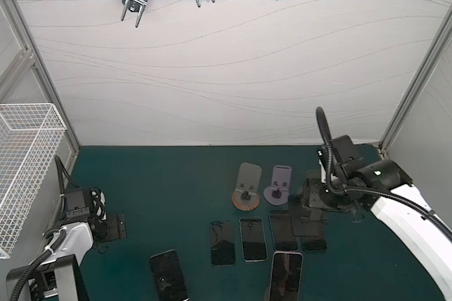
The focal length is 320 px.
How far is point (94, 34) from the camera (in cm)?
93.4
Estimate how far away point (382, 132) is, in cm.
124.1
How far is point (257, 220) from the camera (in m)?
1.029
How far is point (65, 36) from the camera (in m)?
0.935
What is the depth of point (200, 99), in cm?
111.6
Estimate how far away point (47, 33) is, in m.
0.937
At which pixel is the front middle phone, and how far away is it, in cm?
(286, 273), 78.9 cm
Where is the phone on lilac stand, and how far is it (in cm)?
(284, 236), 99.7 cm
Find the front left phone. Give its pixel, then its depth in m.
(172, 289), 0.783 m
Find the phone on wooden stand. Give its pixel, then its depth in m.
(255, 246), 0.968 m
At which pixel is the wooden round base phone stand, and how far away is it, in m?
(246, 196), 1.074 m
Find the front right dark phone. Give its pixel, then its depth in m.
(222, 243), 0.979 m
